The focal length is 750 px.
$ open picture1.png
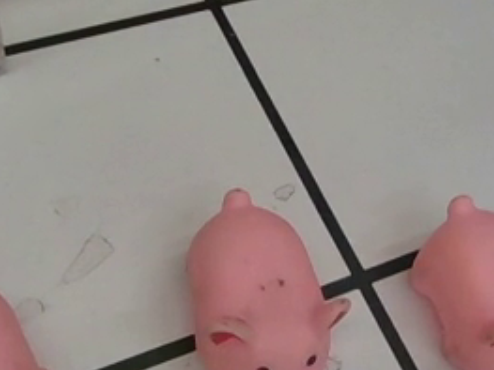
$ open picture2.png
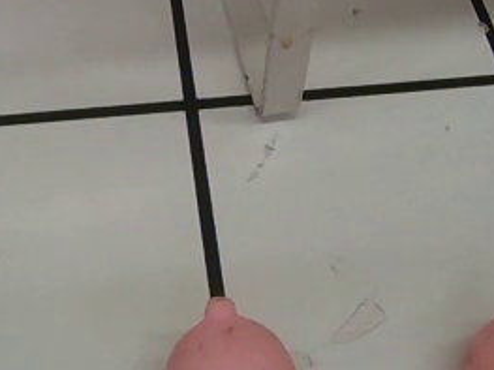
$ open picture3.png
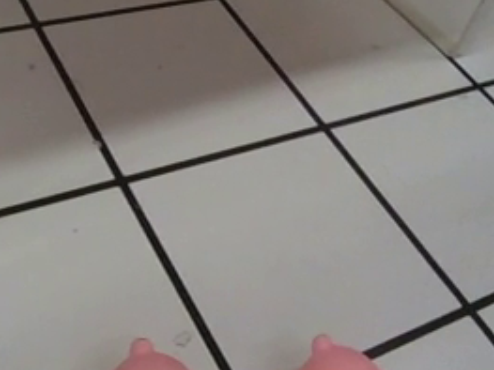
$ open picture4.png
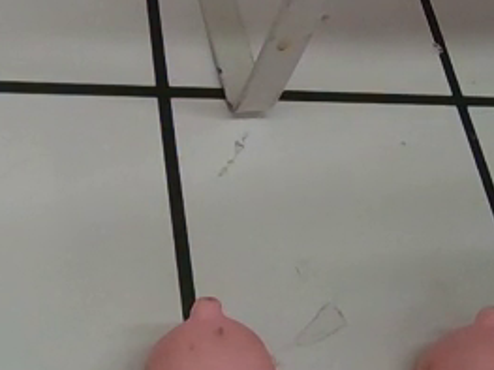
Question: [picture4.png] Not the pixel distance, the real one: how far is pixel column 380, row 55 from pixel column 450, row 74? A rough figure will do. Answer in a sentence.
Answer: The 3D distance between pixel column 380, row 55 and pixel column 450, row 74 comes to 1 inch.

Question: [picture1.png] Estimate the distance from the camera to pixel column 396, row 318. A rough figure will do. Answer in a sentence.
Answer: Looking through the camera, pixel column 396, row 318 is about 8 inches away.

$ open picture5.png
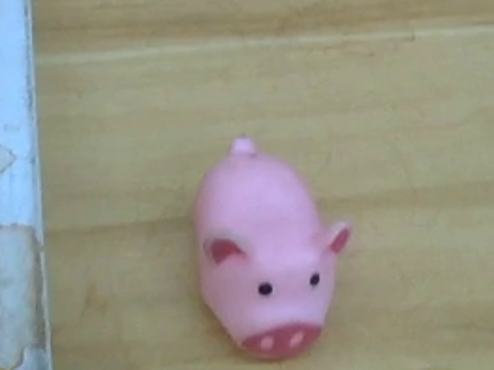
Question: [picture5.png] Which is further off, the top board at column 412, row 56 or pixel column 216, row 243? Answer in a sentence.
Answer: Of the top board at column 412, row 56 and pixel column 216, row 243, the one sitting further away is the top board at column 412, row 56.

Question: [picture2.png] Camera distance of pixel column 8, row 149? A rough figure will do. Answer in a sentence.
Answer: In camera coordinates, pixel column 8, row 149 has a depth of 8 inches.

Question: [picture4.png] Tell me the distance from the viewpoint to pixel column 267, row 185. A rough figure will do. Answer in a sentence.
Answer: As far as I can tell, pixel column 267, row 185 is 8 inches from the camera.

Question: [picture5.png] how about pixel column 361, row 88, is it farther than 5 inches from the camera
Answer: yes

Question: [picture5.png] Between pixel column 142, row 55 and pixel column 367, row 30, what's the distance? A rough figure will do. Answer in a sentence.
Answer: Between pixel column 142, row 55 and pixel column 367, row 30, the distance is 3 inches.

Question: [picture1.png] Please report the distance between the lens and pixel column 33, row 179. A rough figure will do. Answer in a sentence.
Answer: The camera sees pixel column 33, row 179 at a depth of 8 inches.

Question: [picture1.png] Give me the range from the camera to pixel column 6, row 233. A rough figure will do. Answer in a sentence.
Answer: From the lens, pixel column 6, row 233 is about 7 inches away.

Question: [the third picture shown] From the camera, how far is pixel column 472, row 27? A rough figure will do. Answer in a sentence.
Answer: Seen from the camera, pixel column 472, row 27 lies at a depth of 15 inches.

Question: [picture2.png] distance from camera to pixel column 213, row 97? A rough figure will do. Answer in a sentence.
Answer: The distance from the camera to pixel column 213, row 97 comes out to 9 inches.

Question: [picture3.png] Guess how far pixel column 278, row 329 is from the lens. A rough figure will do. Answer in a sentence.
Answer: Along the camera's viewing axis, pixel column 278, row 329 is 10 inches out.

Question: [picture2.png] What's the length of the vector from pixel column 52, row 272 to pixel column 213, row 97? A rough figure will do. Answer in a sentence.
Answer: The Euclidean distance from pixel column 52, row 272 to pixel column 213, row 97 measures 3 inches.

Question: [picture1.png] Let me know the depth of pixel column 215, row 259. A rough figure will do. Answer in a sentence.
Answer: Pixel column 215, row 259 lies at roughly 7 inches from the camera.

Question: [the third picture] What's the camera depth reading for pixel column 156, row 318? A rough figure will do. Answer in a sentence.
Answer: The camera is separated from pixel column 156, row 318 by 10 inches.

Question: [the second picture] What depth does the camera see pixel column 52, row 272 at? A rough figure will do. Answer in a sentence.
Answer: Relative to the camera, pixel column 52, row 272 sits at a depth of 7 inches.

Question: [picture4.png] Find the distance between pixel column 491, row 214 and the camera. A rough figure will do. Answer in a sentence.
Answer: The estimated depth of pixel column 491, row 214 from the camera is 9 inches.

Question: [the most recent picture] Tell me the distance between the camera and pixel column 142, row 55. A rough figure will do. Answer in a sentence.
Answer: Along the camera's viewing axis, pixel column 142, row 55 is 9 inches out.

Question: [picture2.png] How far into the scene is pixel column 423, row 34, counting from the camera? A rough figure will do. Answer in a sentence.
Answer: The distance from the camera to pixel column 423, row 34 is 9 inches.

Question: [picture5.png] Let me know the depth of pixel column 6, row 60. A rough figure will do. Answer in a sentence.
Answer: Pixel column 6, row 60 is at a depth of 7 inches.

